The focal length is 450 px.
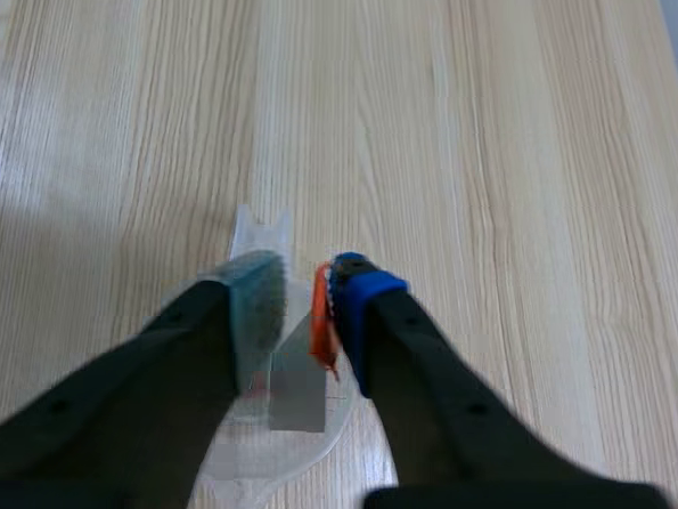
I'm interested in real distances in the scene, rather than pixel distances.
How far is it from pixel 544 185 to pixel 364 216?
0.512 ft

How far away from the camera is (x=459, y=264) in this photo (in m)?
0.33

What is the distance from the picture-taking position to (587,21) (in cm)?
42.0

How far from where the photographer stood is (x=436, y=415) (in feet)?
0.21

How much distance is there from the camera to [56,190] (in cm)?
28.7

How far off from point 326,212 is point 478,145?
0.459 ft

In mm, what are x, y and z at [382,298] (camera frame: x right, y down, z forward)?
(10, 10, 98)

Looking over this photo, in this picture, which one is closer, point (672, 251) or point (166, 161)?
point (166, 161)

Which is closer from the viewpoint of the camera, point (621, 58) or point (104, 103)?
point (104, 103)

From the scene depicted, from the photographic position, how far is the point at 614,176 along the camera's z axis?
0.38 metres

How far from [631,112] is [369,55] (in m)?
0.25

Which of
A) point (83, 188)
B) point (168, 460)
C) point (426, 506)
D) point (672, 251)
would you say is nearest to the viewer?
point (426, 506)

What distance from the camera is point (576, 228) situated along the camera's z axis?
35.3cm

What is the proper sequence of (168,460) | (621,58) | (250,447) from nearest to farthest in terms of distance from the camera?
1. (168,460)
2. (250,447)
3. (621,58)

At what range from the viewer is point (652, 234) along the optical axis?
0.37 meters

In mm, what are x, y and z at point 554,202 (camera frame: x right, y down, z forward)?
(174, -42, 355)

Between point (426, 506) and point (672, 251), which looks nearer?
point (426, 506)

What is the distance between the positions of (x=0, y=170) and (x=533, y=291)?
37.2 centimetres

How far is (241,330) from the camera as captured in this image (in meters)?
0.11

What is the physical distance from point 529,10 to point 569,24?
0.138ft

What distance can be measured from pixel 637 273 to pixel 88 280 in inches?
15.90

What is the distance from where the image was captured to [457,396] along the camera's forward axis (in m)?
0.07

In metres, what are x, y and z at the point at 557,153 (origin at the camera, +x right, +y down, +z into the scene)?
(0.184, -0.085, 0.370)
